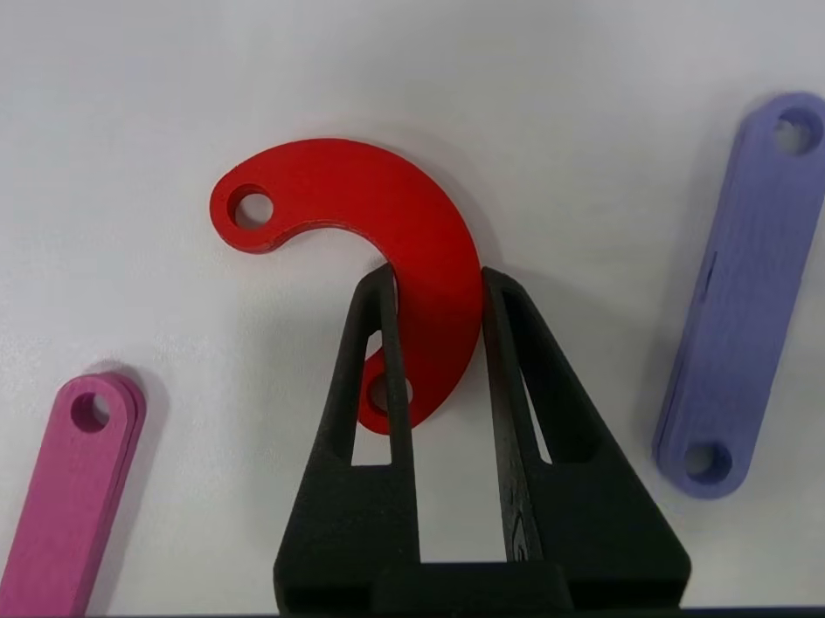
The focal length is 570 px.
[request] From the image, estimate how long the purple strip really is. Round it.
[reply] 9 cm
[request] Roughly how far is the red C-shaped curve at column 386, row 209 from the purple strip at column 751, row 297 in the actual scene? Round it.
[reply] 8 cm
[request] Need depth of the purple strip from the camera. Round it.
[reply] 12 cm
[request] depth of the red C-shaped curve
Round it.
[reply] 12 cm
